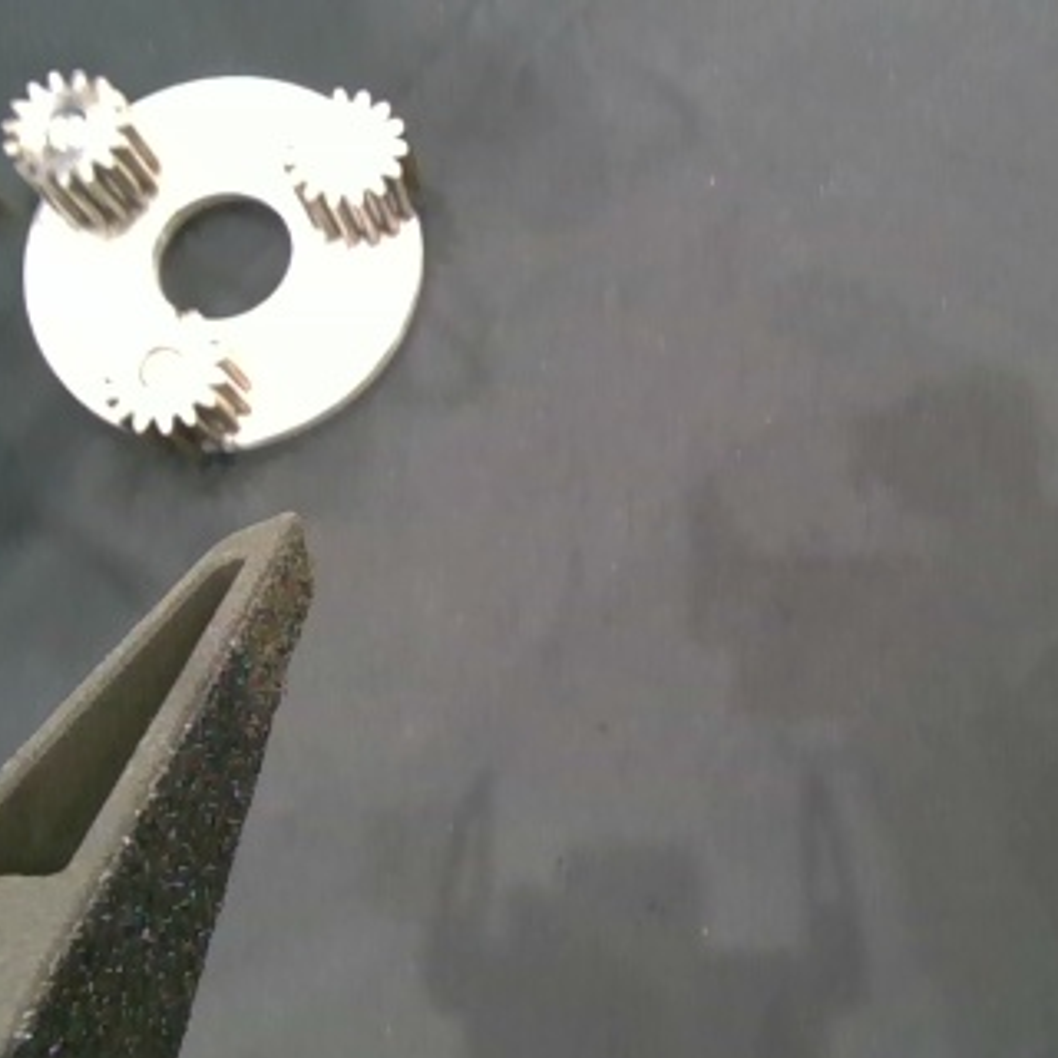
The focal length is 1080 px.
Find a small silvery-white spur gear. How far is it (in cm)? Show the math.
Position in the image: (183, 401)
Edges: (142, 432), (230, 356)
Size in pixels = sqrt((230 - 142)**2 + (432 - 356)**2) = 116 px
True size ~ 4.0 cm
Distance from the camera = focal length * true size / size in pixels = 1080 * 4.0 / 116 = 37.2 cm
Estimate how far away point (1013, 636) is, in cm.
35.0
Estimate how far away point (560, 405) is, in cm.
36.7
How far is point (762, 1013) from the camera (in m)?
0.33
